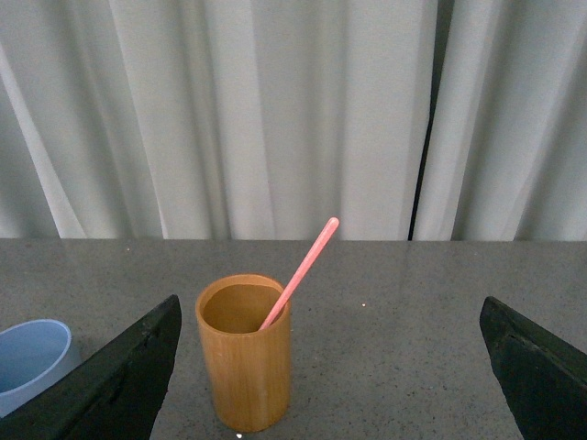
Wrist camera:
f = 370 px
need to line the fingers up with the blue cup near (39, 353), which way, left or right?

left

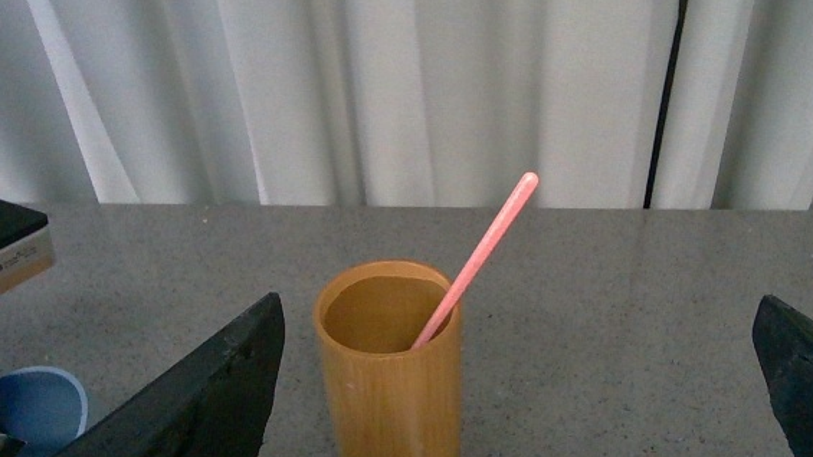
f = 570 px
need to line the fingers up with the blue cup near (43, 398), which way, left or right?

left

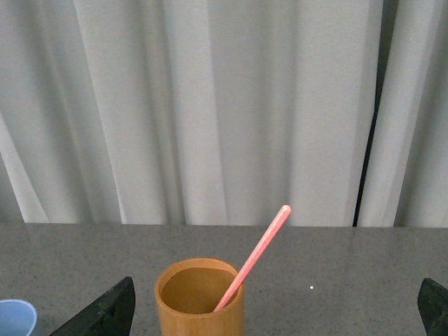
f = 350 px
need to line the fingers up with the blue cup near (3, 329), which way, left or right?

left

